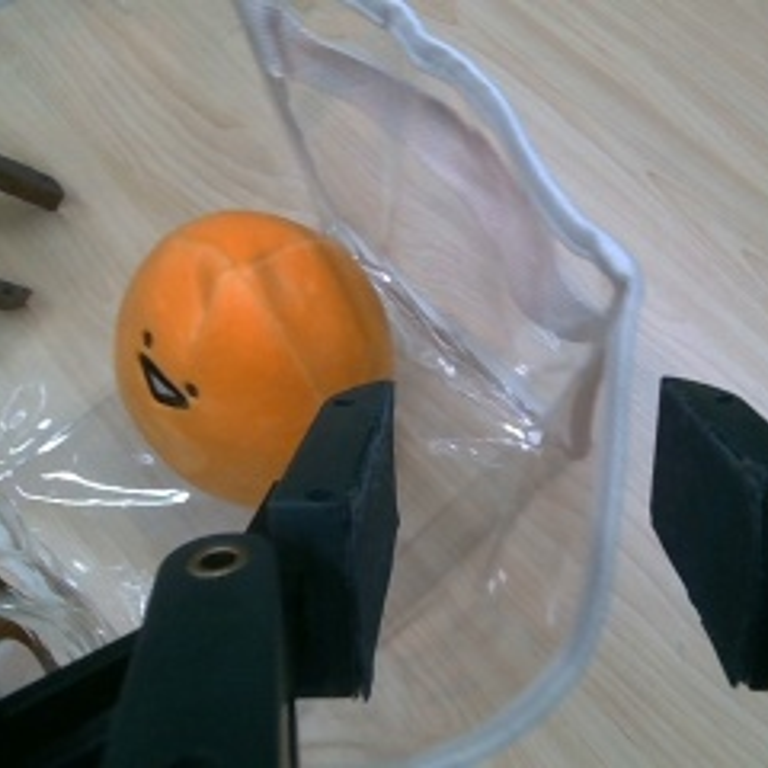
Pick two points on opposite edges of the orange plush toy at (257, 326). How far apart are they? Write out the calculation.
Actual size ~ 10.8 cm
Edges: (144, 438), (338, 248)
Apparent size = sqrt((338 - 144)**2 + (438 - 248)**2) = 272 px
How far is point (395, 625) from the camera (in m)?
0.333
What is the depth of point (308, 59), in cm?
25.2
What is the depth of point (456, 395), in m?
0.375
